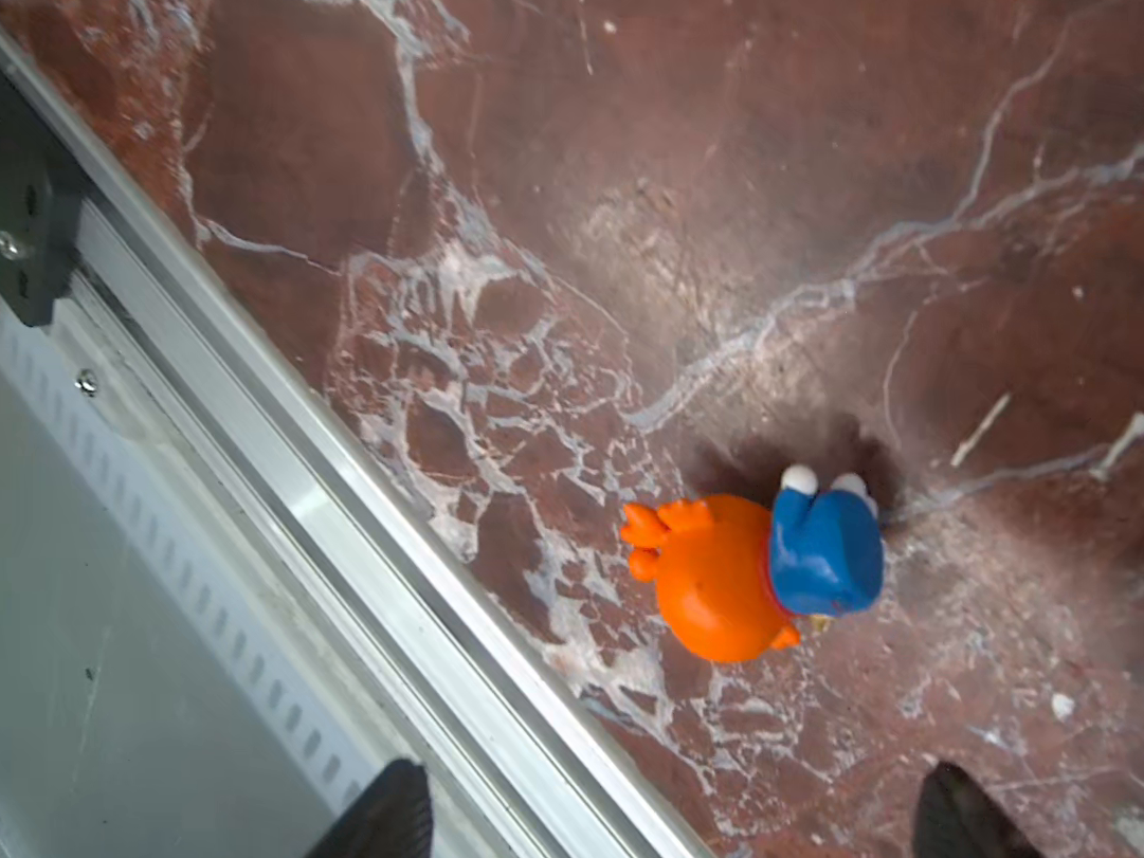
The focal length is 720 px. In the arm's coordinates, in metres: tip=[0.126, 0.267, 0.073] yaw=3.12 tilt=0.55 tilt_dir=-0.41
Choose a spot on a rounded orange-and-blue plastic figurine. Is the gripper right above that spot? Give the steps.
Rounded orange-and-blue plastic figurine: pixel (741, 567)
Where the gripper would land: (771, 623)
Offset right in the picture ≈ -0.006 m
Offset up in the picture ≈ 0.009 m
Picture right, in the arm's axes = (cos(yaw), sin(yaw)) = (cos(3.12), sin(3.12)) = (-1.000, 0.022)
Picture up, in the arm's axes = (-sin(yaw), cos(yaw)) = (-0.022, -1.000)
Move = offset right × picture right + offset up × picture up = -0.006 × (-1.000, 0.022) + 0.009 × (-0.022, -1.000) = (0.006, -0.009) m
Target = tip + move = (0.126, 0.267) + (0.006, -0.009) = (0.132, 0.258) m
Length of the move = √(0.006² + (-0.009)²) = 0.011 m
Lined up (within 0.02 m)? 0.011 < 0.02, so yes
